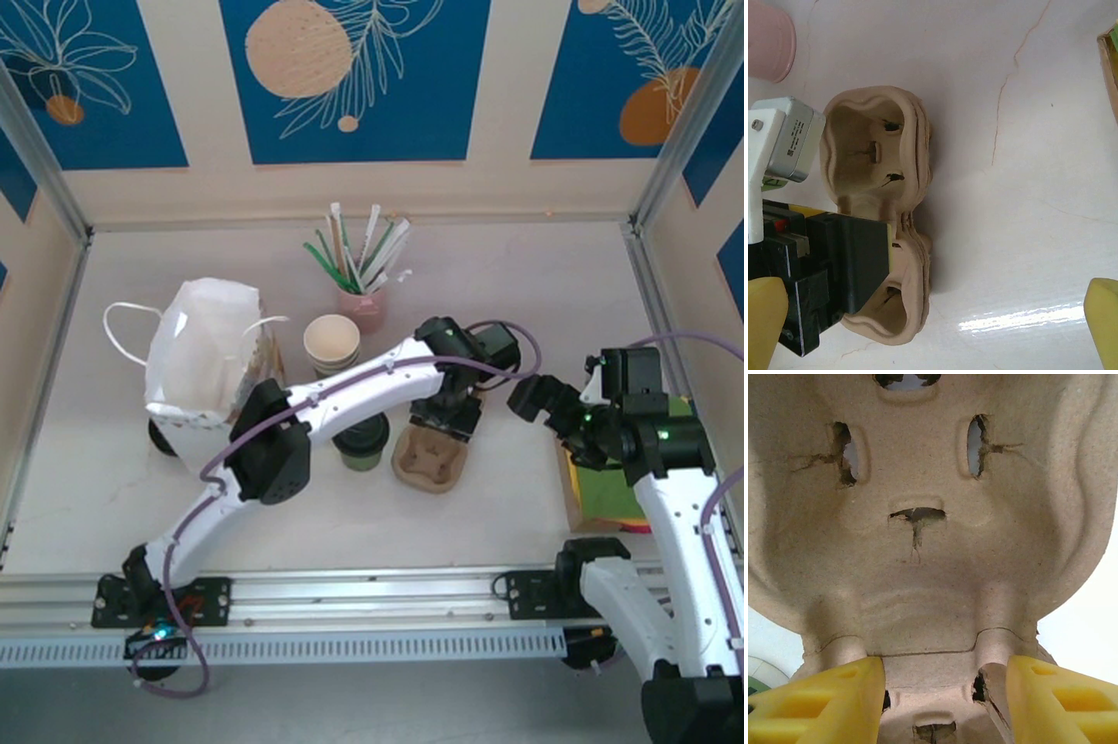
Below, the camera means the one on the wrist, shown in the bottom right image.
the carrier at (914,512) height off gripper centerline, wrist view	3.7 cm up
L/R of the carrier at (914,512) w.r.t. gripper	left
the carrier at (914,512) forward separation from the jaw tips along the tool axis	4.2 cm
